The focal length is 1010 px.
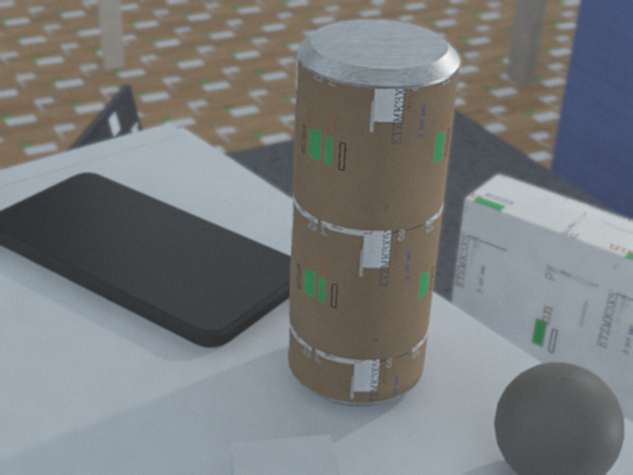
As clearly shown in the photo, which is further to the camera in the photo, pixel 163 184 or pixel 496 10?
pixel 496 10

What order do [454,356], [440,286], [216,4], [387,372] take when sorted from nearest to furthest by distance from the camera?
[387,372] → [454,356] → [440,286] → [216,4]

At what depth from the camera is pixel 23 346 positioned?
0.402 metres

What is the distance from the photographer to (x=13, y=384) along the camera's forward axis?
38.2cm

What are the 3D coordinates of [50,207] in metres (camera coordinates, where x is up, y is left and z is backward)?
(0.014, 0.126, -0.480)

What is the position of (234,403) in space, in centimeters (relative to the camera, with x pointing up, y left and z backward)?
(-6.2, 3.0, -37.8)

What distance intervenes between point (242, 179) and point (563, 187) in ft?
3.186

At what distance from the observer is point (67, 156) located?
54.1 centimetres

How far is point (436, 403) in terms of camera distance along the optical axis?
38.2 cm

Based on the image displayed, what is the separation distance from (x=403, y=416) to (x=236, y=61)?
3241mm

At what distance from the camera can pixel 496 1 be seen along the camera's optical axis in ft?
13.813

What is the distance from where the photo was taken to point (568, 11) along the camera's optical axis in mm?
4136

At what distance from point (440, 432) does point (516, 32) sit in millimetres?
3197

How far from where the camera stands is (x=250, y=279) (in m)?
0.434

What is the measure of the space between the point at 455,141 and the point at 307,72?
1.236m

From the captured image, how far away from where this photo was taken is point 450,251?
49.67 inches

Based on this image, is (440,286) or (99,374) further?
(440,286)
